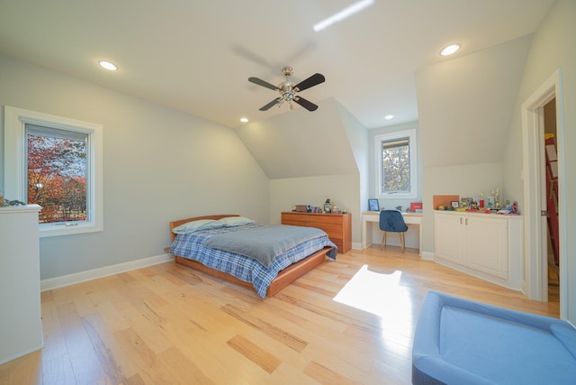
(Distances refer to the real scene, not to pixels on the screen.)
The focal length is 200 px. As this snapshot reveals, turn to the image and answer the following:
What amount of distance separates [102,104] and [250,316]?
3.49 meters

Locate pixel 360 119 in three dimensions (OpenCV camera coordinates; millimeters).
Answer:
(1468, -1477, 4098)

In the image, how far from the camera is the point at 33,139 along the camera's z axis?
2529 mm

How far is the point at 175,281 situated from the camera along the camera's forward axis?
2715 mm

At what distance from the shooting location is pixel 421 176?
157 inches

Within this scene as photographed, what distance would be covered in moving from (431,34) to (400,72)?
23.1 inches

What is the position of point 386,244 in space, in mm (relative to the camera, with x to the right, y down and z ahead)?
(2211, 1171, 4539)

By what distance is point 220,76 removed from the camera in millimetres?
2627

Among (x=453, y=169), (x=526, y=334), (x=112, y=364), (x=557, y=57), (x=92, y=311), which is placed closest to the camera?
(x=526, y=334)

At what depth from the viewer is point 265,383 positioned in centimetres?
123

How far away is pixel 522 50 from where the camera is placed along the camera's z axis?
2133mm

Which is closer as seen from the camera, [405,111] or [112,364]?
[112,364]

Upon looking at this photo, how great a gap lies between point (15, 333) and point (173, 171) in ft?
8.50

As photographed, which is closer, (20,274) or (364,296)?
(20,274)

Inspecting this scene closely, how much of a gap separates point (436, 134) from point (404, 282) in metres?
2.29

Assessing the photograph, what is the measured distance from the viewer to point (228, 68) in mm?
2477

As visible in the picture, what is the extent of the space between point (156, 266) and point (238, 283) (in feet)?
5.52

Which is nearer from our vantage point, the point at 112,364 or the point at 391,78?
the point at 112,364

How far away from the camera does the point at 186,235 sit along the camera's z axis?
130 inches

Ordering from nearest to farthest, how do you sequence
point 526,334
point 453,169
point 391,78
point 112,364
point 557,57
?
point 526,334
point 112,364
point 557,57
point 391,78
point 453,169

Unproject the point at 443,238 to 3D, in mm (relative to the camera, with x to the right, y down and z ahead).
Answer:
(2520, 745, 3283)

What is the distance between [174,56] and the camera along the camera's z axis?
226 centimetres

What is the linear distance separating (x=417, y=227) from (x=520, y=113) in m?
2.44
